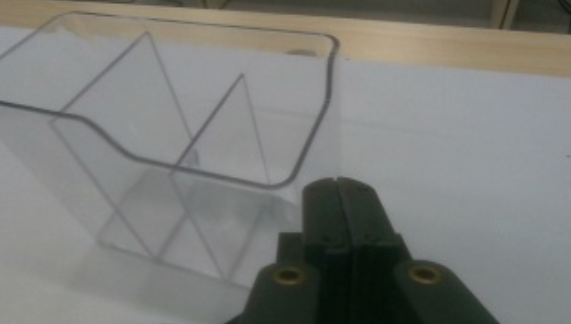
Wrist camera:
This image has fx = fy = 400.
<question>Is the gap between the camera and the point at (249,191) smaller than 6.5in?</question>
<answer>yes</answer>
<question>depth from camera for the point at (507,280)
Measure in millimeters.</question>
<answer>177mm</answer>
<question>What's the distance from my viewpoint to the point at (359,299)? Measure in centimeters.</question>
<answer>7.4cm</answer>
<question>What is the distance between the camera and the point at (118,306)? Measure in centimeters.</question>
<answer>19.2cm</answer>
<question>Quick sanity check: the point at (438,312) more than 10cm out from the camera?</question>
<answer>no</answer>
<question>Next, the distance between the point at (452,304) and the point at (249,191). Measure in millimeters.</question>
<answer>60mm</answer>
